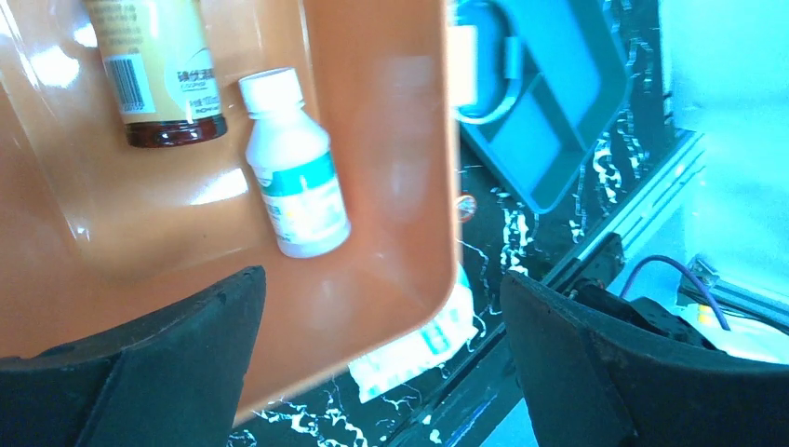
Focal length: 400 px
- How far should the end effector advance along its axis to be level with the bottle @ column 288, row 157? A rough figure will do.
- 0.07 m
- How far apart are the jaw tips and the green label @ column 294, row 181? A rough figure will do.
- 0.08 m
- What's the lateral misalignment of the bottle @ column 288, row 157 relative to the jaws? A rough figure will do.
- 0.05 m to the left
